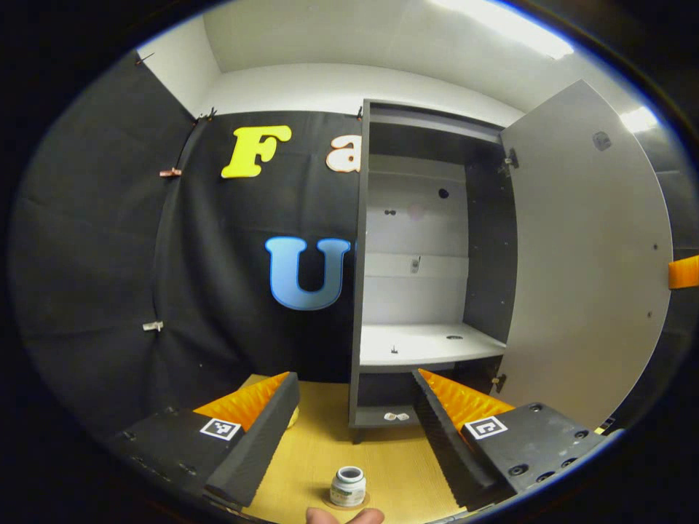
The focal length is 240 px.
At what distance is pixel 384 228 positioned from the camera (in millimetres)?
690

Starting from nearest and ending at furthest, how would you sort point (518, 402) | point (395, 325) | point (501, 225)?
point (518, 402) < point (501, 225) < point (395, 325)

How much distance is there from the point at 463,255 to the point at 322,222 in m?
0.514

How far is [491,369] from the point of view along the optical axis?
0.454 m

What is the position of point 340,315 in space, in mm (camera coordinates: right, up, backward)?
(-33, -219, -819)

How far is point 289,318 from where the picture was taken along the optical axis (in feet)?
2.643

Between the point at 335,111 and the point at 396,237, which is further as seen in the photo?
the point at 335,111

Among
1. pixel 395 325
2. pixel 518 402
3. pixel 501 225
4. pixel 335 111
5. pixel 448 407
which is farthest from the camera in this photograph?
pixel 335 111

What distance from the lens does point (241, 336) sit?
78.2cm

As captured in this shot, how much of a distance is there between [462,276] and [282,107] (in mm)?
1186

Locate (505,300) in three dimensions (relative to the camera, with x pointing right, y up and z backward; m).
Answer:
(0.379, -0.107, -0.467)

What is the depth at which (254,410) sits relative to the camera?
0.093 metres

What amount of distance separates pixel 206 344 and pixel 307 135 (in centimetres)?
108.6

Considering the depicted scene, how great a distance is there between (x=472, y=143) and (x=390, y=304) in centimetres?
59.1

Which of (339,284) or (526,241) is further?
(339,284)

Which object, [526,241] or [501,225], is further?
[501,225]

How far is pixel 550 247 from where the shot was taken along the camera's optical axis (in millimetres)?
322

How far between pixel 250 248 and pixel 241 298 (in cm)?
21.1

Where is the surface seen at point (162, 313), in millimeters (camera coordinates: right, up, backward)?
(-750, -230, -687)

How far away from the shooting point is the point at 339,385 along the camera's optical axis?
2.555ft

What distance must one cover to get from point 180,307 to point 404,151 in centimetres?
103.8

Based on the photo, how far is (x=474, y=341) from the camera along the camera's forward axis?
19.04 inches

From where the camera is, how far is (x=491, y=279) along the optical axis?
1.776 ft
